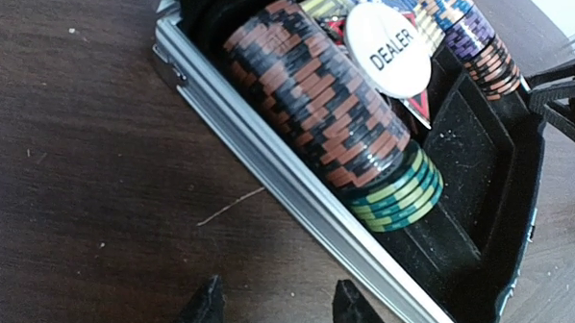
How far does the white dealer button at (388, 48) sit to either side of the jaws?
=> It's 46 millimetres to the right.
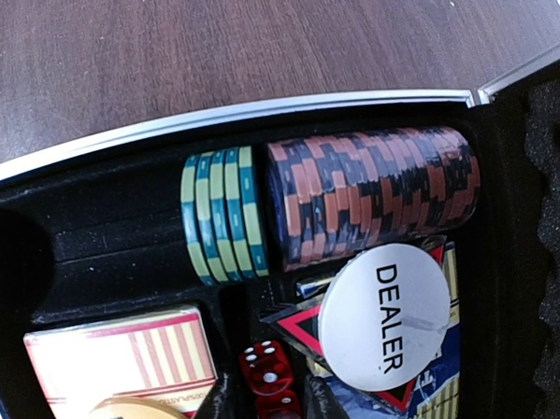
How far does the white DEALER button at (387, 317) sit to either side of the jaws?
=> It's 35 millimetres to the right.
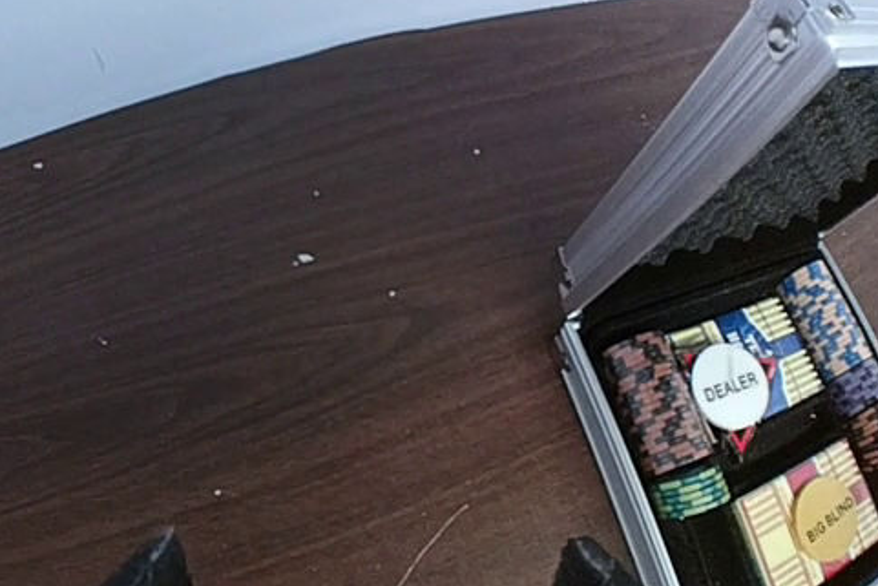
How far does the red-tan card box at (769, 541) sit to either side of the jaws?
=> It's 202 millimetres to the right.
